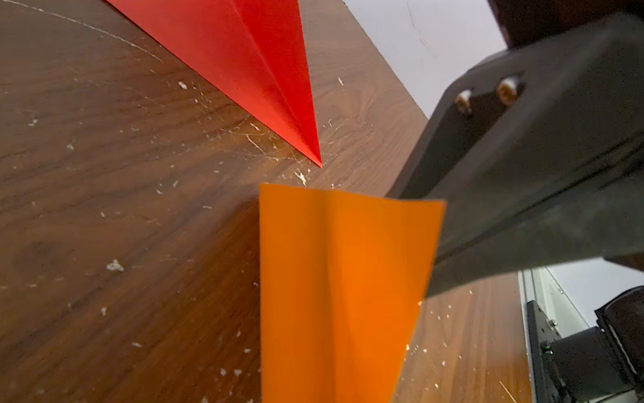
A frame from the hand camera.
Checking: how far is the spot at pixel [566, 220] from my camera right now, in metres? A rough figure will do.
0.08

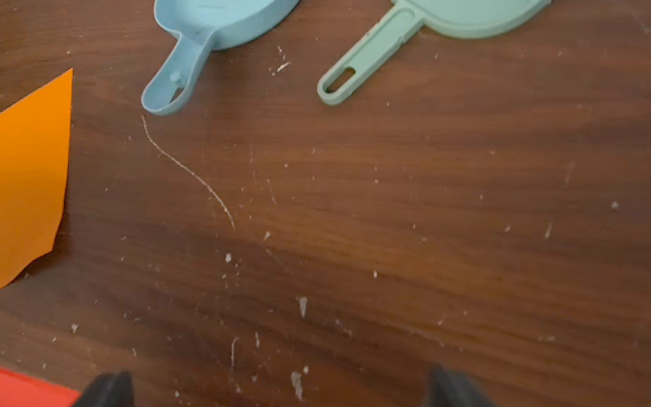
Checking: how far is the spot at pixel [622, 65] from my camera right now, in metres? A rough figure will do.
0.27

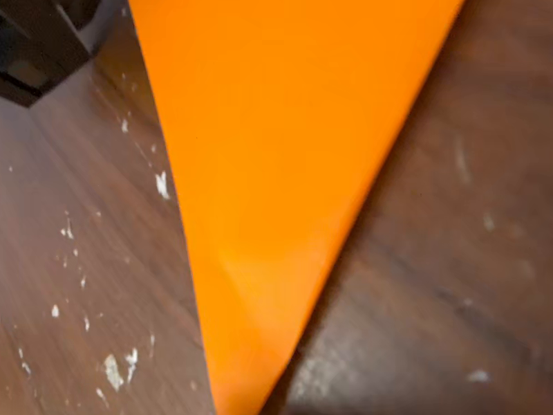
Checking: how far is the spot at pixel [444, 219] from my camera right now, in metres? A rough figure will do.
0.08

